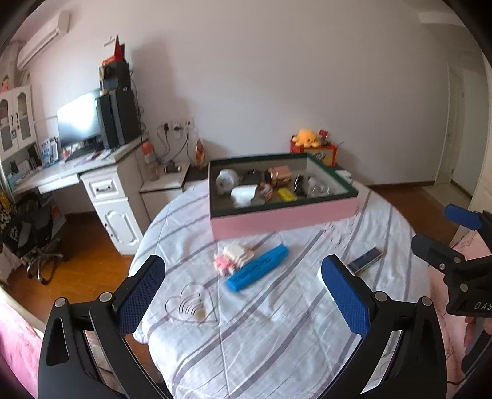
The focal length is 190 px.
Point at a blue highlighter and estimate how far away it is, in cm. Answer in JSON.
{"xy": [270, 259], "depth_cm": 25.6}
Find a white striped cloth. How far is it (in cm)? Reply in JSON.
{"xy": [279, 338], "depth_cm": 16.6}
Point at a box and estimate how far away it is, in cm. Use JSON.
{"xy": [229, 222], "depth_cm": 29.8}
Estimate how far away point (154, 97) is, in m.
1.12
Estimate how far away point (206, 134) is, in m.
1.32
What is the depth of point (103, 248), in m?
1.22
